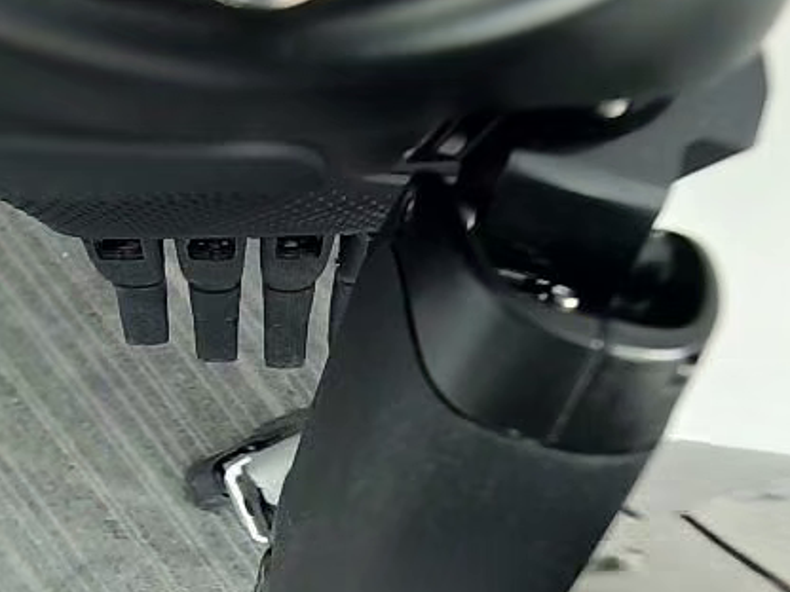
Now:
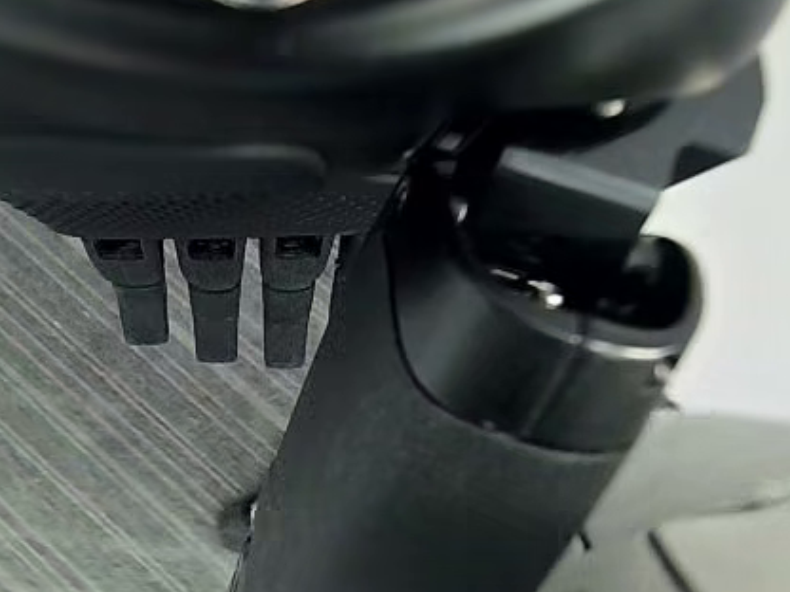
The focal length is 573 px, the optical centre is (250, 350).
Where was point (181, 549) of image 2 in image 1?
[145, 495]
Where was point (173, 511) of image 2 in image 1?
[143, 457]
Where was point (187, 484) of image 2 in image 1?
[162, 435]
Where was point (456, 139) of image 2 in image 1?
on the gripper
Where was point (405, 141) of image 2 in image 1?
on the gripper
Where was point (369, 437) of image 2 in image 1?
on the gripper
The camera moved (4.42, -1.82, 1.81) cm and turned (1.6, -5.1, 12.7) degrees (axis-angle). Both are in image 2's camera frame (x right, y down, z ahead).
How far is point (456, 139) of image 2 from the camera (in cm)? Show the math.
Same point in image 1: it moves with the camera, so can't triangulate
Depth by eye: about 5.6 cm
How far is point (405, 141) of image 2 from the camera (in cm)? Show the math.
Same point in image 1: it moves with the camera, so can't triangulate
Depth by eye: about 5.6 cm
